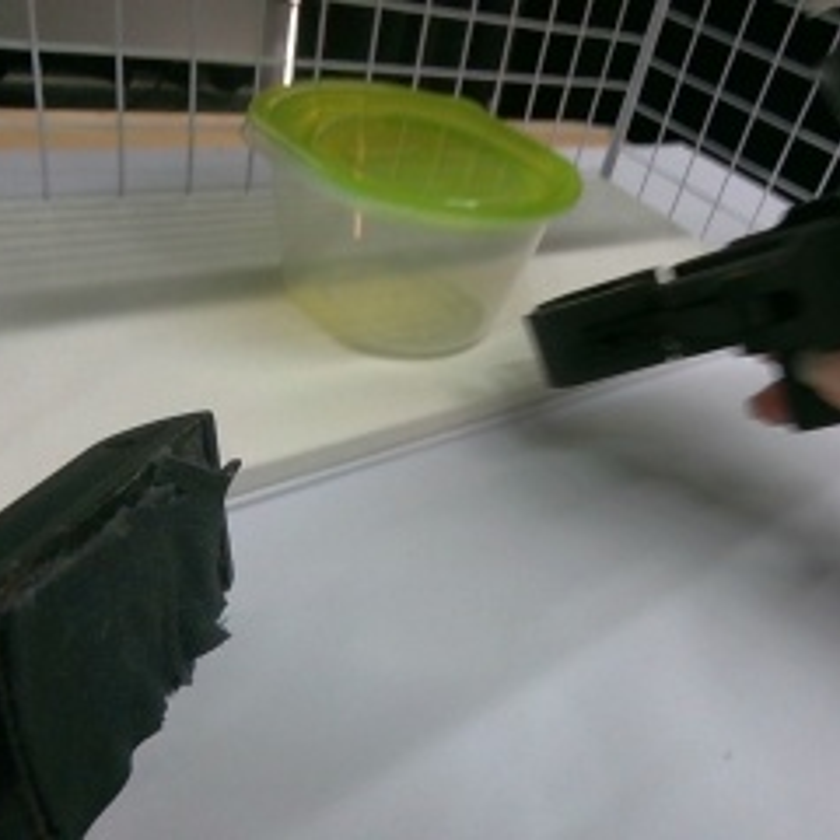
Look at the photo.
Can you estimate how wide the container actually is? Tell me briefly.
Answer: Looks like 9.7 cm.
Which has the lower depth value, the container or the green lid? Tell me briefly.
Answer: The container, it seems.
